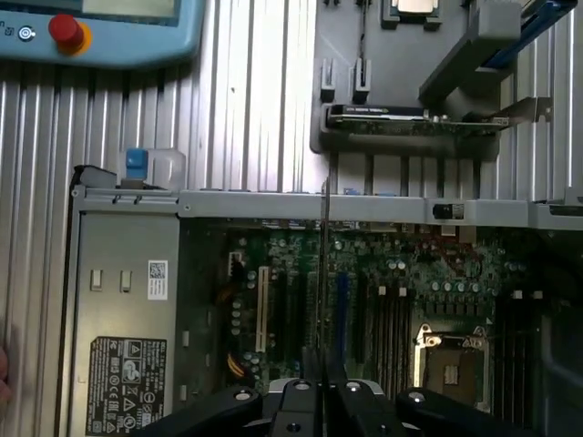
If I'm looking through this camera, how far away is the red button in inches?
13.8
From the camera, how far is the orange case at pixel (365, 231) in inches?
no orange case in view
